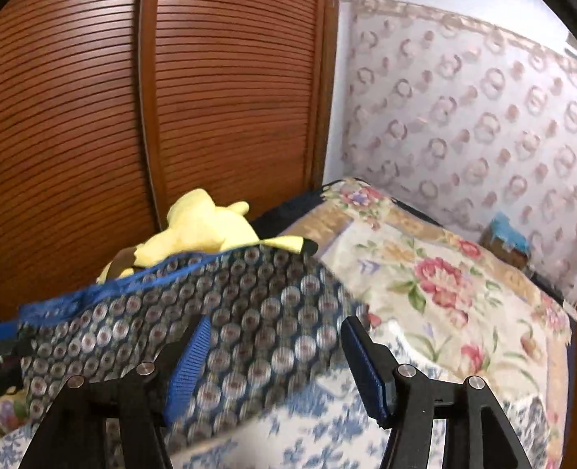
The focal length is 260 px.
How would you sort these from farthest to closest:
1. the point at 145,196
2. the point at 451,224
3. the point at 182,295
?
the point at 451,224, the point at 145,196, the point at 182,295

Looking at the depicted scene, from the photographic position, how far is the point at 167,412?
53 millimetres

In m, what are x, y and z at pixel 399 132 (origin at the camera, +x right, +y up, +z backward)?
(0.798, 0.740, -1.608)

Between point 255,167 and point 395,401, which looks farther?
point 255,167

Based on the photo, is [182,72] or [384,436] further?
[182,72]

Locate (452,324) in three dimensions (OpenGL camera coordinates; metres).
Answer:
(0.500, -0.258, -0.617)

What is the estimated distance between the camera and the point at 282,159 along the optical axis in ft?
3.309

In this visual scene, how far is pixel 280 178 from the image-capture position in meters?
1.047

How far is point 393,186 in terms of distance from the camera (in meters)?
1.811

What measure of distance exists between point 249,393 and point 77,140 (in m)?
0.674

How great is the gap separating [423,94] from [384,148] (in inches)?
20.65

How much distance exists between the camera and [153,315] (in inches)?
7.70

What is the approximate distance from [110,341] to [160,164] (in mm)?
583

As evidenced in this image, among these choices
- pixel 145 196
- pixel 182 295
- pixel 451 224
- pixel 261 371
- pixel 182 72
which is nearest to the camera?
pixel 261 371

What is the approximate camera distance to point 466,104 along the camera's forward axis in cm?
118.8

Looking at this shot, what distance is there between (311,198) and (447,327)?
2.436 feet

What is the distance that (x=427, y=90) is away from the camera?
4.377 ft

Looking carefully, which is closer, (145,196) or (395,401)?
(395,401)

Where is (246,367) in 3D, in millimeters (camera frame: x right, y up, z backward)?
(-30, -96, -165)

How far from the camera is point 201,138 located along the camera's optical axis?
69.8 cm

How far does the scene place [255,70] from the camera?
28.04 inches

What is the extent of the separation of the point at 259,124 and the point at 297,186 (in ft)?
1.265

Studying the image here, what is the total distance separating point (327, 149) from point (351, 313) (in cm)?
205.2
